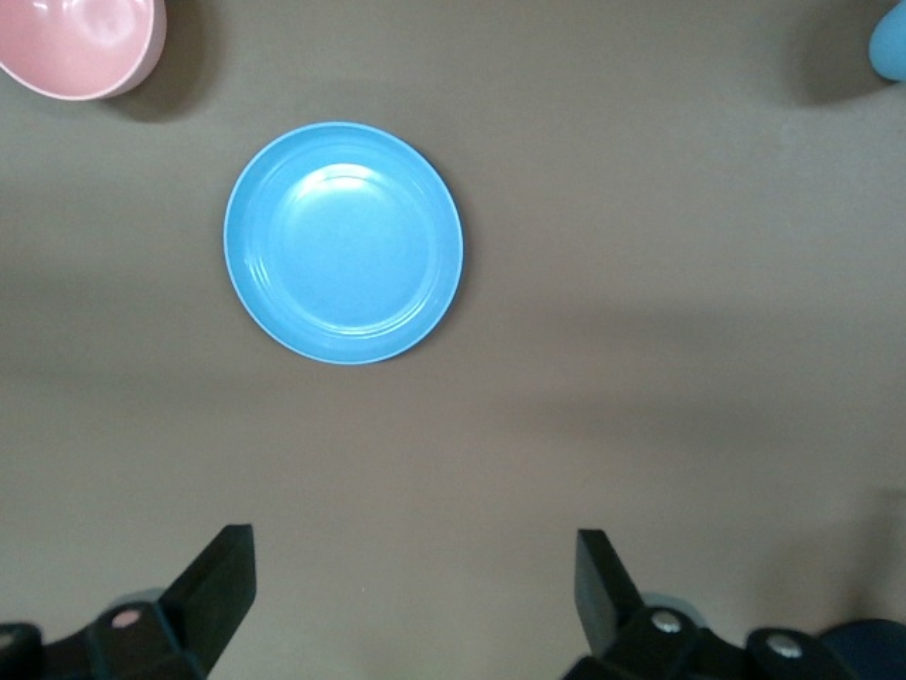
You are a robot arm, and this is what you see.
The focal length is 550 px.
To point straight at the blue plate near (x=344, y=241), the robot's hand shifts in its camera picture up.
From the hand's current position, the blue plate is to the left.
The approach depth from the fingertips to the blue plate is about 324 millimetres.
